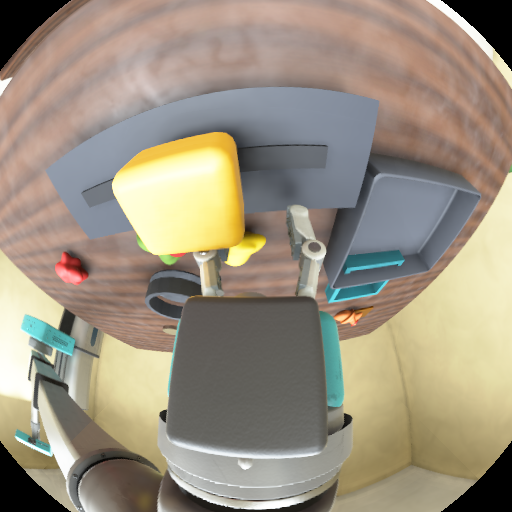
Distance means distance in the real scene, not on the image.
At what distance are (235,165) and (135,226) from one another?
5.3 centimetres

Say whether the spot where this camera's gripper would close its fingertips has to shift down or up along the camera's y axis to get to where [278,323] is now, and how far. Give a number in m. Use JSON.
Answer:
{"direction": "down", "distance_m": 0.034}

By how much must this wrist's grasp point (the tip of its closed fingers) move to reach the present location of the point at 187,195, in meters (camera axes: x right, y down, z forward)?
(-0.028, -0.003, -0.053)

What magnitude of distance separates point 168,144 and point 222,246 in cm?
5.6

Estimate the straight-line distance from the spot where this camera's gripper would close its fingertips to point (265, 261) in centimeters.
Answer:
15.9

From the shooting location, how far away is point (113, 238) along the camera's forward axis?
0.704 feet

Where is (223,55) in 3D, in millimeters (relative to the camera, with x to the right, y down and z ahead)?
(-24, -147, 82)

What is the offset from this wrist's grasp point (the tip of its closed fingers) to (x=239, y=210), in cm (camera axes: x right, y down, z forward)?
(-1.0, 0.0, -3.8)

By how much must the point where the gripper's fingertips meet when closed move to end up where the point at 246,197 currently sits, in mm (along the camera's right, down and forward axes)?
(-9, -22, 14)

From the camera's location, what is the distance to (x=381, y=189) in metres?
0.18

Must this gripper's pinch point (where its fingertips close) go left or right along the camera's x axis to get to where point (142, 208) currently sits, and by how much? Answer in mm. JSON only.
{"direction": "left", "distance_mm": 49}

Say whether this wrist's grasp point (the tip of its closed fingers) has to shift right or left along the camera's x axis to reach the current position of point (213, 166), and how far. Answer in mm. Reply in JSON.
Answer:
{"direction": "left", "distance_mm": 17}

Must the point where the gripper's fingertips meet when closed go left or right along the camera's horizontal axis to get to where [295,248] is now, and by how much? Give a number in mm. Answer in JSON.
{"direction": "right", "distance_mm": 19}

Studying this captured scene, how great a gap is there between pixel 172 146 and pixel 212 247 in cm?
5.1

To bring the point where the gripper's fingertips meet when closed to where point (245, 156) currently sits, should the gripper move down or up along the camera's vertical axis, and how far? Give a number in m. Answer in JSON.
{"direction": "up", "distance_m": 0.041}

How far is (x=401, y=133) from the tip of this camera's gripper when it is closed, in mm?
180

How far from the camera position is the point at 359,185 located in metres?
0.12

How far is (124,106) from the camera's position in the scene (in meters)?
0.10

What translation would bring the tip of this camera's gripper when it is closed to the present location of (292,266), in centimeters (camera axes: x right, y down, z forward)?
(5.4, 3.6, 17.0)

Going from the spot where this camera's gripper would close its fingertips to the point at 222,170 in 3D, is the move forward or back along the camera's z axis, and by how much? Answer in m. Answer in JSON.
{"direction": "back", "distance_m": 0.058}
